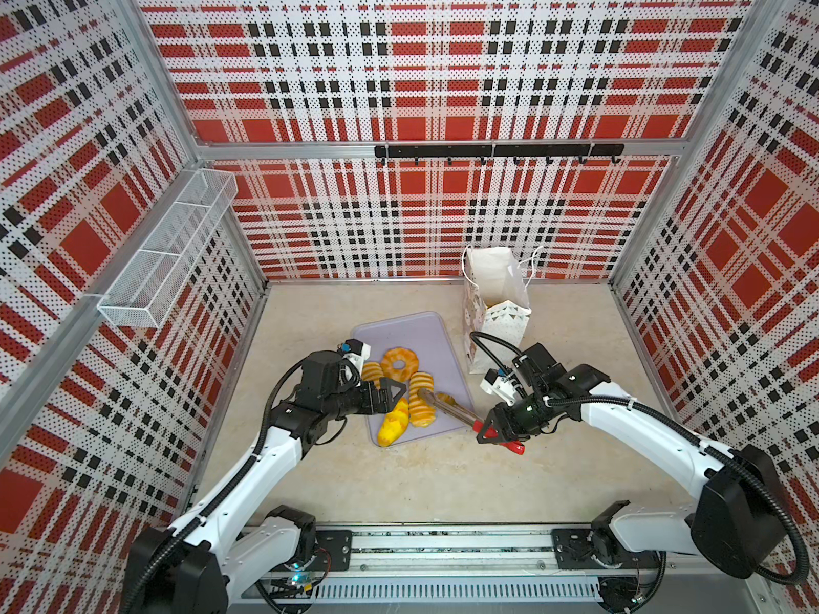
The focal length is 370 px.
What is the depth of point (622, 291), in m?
1.254
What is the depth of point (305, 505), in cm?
81.0
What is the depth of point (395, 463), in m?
0.866
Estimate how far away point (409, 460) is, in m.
0.868
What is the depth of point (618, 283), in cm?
124.0
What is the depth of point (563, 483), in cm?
85.3
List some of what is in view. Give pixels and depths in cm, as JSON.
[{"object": "yellow twisted bread", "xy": [395, 422], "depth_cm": 88.6}, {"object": "aluminium base rail", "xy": [399, 570], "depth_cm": 73.7}]
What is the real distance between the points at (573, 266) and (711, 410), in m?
0.558
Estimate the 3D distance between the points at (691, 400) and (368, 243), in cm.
98.0
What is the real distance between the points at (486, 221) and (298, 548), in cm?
92.7
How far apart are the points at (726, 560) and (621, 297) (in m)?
0.947
